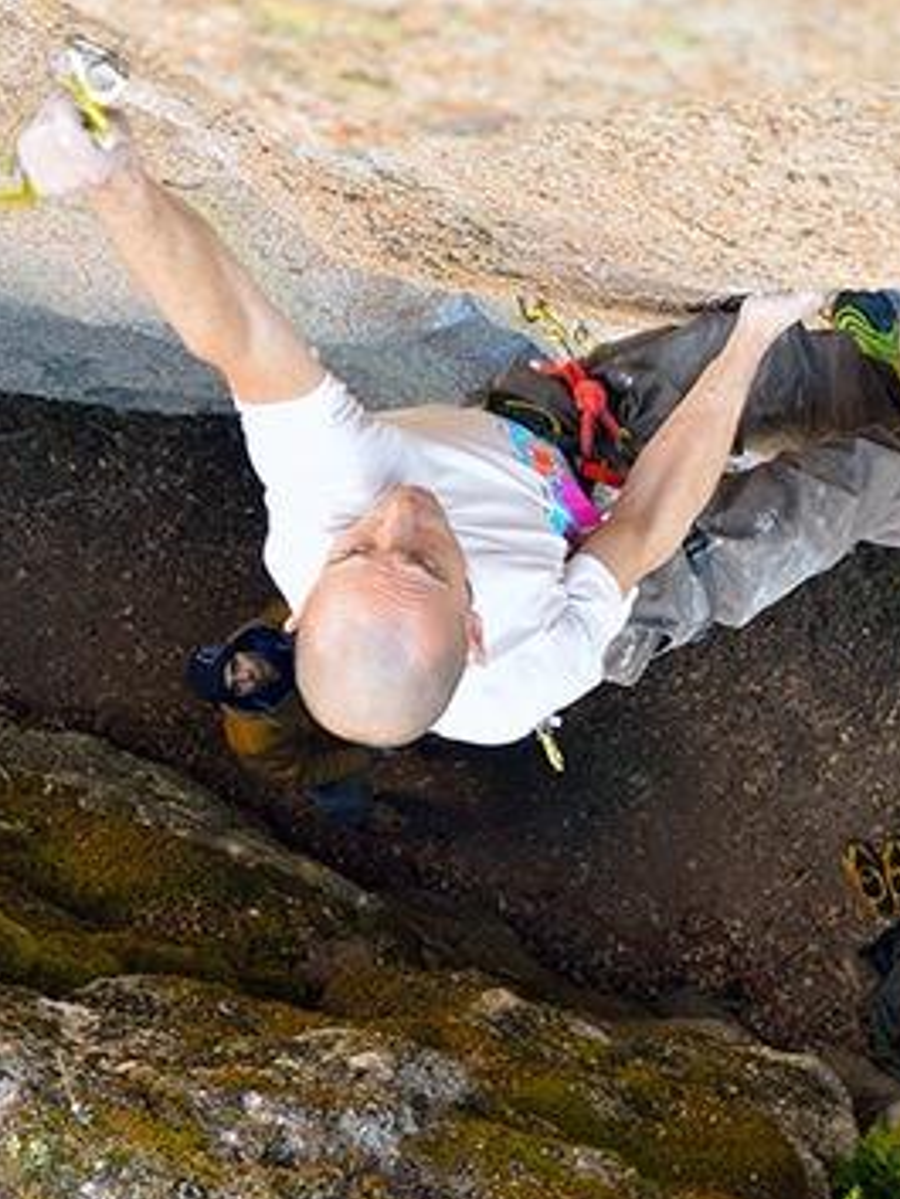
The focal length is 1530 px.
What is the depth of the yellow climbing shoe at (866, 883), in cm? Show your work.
Edge pixels: (858, 840), (875, 916)
Physical size across the line of sight ≈ 31.8 cm
Size in the image = √((875 - 858)² + (916 - 840)²) = 78 px
Depth = focal length · physical size / size in the image = 1530 · 31.8 / 78 = 623.8 cm
